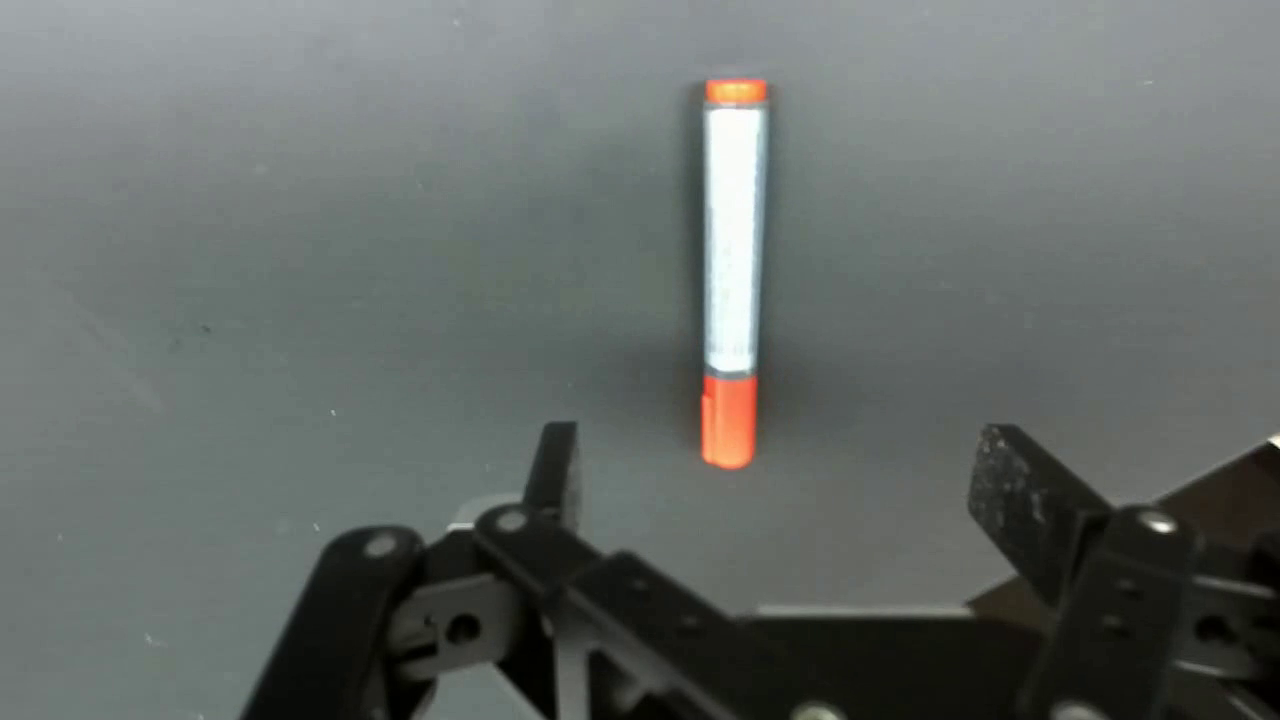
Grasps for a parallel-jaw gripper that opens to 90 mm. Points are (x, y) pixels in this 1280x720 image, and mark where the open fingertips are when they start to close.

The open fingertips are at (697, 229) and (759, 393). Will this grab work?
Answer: No

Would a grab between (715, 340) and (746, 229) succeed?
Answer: No

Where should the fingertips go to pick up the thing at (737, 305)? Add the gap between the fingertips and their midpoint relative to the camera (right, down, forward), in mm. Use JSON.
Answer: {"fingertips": [[670, 287], [791, 286]], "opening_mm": 40, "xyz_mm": [28, -25, 242]}

